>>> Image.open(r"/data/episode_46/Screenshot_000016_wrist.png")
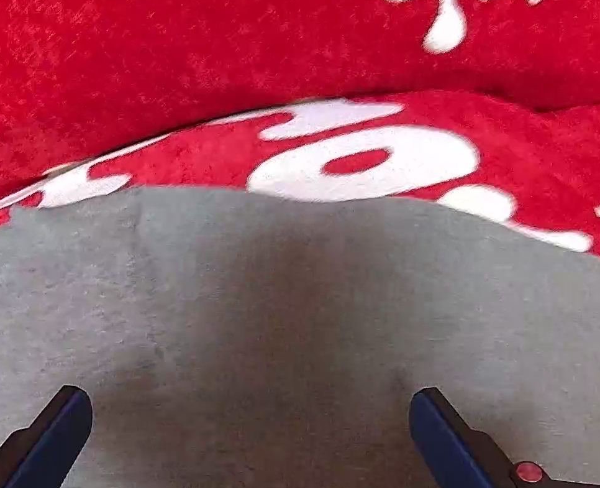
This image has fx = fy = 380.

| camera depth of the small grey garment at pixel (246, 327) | 6 in |
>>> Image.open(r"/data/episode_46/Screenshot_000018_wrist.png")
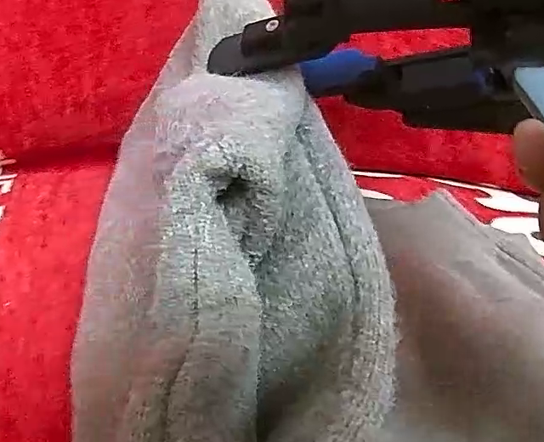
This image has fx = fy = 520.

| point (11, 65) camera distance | 12 in |
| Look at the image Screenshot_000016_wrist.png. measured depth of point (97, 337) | 6 in |
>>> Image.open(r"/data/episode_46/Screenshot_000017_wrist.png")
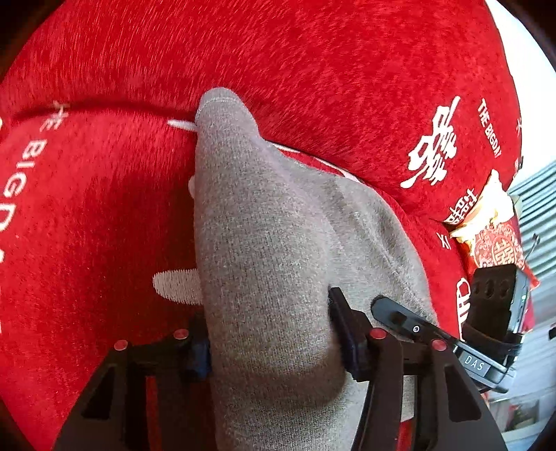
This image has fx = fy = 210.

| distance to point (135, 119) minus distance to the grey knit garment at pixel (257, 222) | 2 in |
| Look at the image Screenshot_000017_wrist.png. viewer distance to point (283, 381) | 3 in |
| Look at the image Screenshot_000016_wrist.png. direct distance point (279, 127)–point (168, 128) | 3 in |
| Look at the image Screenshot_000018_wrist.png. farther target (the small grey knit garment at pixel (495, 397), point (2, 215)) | Point (2, 215) |
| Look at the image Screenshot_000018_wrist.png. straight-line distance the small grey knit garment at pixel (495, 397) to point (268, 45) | 8 in |
